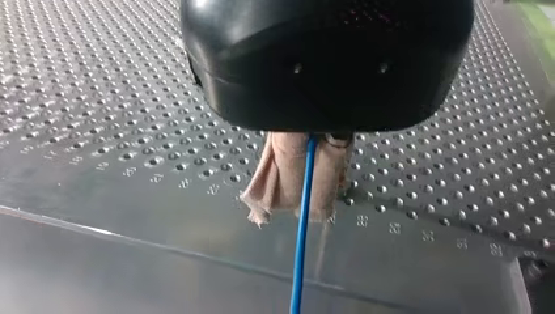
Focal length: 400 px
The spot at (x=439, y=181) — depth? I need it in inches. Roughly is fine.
Seen from the camera, the spot at (x=439, y=181) lies at a depth of 11 in.

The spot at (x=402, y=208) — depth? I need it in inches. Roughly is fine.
Seen from the camera, the spot at (x=402, y=208) lies at a depth of 10 in.

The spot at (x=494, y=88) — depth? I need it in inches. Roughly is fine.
Seen from the camera, the spot at (x=494, y=88) lies at a depth of 16 in.

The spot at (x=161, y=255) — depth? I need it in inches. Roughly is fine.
Seen from the camera, the spot at (x=161, y=255) lies at a depth of 9 in.

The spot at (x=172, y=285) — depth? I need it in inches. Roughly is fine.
Seen from the camera, the spot at (x=172, y=285) lies at a depth of 8 in.

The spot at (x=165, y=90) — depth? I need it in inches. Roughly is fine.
Seen from the camera, the spot at (x=165, y=90) lies at a depth of 14 in.

